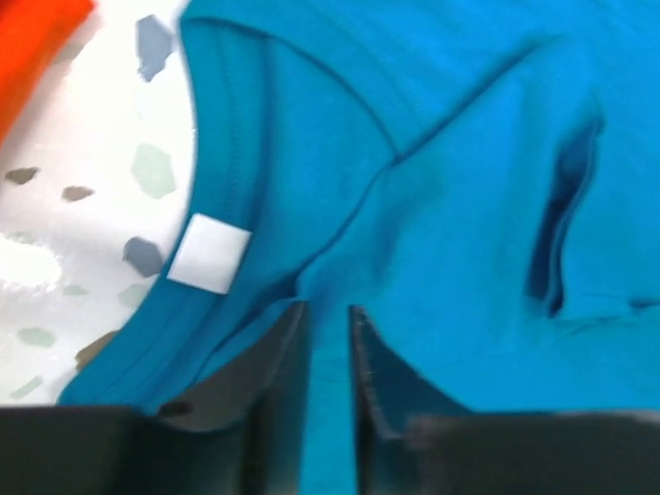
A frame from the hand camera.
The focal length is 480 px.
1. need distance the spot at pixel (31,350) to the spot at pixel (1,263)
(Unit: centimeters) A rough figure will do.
about 3 cm
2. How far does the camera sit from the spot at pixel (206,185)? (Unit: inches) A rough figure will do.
about 7 in
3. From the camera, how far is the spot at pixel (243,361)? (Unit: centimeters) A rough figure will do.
about 10 cm
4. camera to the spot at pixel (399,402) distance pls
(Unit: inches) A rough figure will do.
about 3 in
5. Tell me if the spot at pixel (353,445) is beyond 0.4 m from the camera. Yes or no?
no
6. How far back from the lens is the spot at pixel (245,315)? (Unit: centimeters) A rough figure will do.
about 19 cm
